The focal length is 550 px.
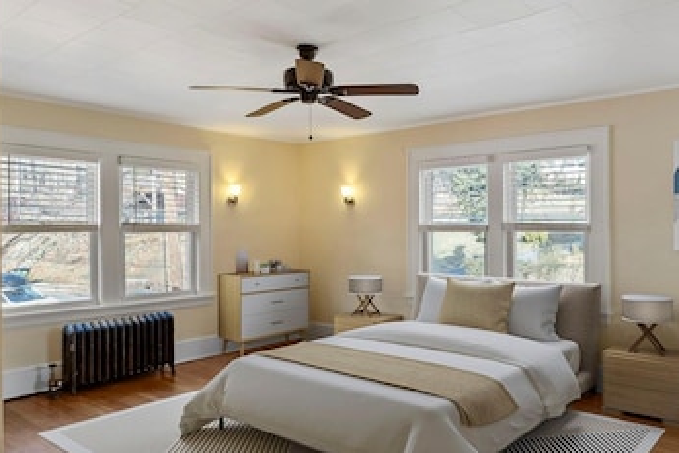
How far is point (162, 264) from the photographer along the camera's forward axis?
237 inches

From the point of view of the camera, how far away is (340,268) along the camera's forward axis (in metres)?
6.68

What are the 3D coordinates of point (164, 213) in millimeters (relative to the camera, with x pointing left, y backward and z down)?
(1735, -5971, -126)

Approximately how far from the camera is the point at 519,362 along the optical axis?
3479 millimetres

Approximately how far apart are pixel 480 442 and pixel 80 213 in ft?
13.7

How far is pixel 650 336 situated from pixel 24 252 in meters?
5.19

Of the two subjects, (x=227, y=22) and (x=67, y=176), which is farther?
(x=67, y=176)

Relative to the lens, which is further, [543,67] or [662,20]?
[543,67]

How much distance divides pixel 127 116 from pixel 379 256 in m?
2.88

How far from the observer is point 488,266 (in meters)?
5.19

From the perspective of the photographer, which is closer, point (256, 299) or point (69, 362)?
point (69, 362)

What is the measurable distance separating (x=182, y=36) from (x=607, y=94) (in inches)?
128

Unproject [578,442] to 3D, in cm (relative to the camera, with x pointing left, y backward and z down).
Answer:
(-156, -338, 140)

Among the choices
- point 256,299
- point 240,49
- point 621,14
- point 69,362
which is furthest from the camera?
point 256,299

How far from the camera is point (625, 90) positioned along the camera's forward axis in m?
4.17

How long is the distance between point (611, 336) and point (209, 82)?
3.77 meters

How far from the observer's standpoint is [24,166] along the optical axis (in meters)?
5.10

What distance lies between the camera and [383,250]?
6.18 m

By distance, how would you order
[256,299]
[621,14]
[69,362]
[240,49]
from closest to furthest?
[621,14]
[240,49]
[69,362]
[256,299]

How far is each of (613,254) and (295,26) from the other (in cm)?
311

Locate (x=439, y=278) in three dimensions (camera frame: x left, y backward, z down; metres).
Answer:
(-0.98, -5.15, 0.49)

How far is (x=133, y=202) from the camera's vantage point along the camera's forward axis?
18.8 feet

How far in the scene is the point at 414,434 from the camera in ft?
8.78
